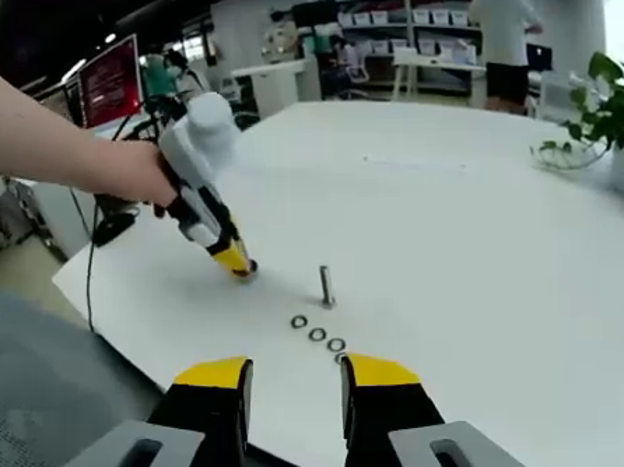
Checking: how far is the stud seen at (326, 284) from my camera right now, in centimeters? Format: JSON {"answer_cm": 32.1}
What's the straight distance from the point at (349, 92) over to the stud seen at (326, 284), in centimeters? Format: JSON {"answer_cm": 409.2}
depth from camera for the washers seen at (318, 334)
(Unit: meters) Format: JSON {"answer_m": 0.312}
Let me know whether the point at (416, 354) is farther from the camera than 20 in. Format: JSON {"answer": false}
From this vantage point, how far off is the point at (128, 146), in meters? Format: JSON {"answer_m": 0.229}
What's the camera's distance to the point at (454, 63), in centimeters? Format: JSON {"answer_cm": 230.1}
